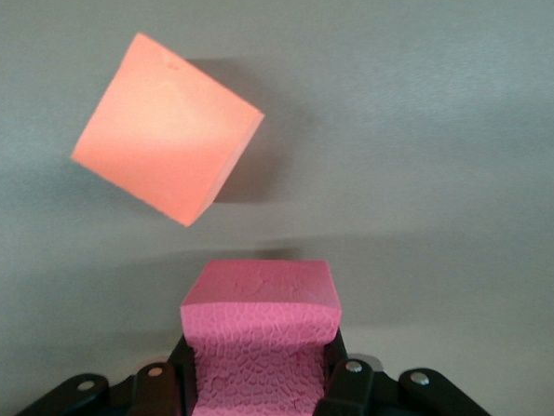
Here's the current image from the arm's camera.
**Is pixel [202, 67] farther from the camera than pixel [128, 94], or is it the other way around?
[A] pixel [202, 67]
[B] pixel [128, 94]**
[A] pixel [202, 67]

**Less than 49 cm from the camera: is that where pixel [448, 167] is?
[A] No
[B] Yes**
[B] Yes

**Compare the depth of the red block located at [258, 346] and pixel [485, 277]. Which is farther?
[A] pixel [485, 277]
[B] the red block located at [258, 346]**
[A] pixel [485, 277]

